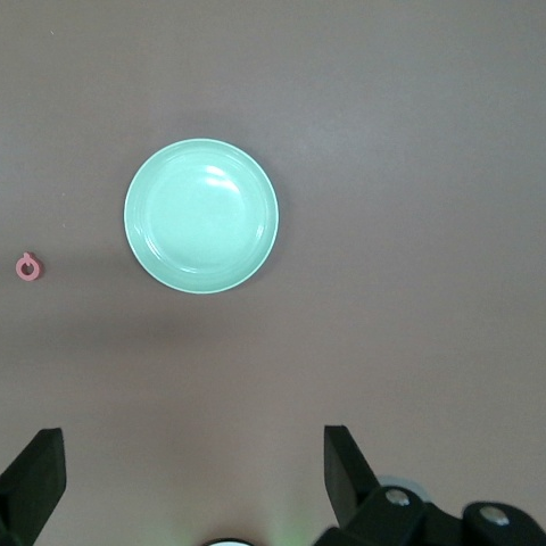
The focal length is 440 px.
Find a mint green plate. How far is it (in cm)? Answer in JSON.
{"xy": [201, 209], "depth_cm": 58.5}
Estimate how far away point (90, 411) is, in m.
0.648
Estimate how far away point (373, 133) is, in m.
0.562
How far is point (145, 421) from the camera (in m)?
0.649
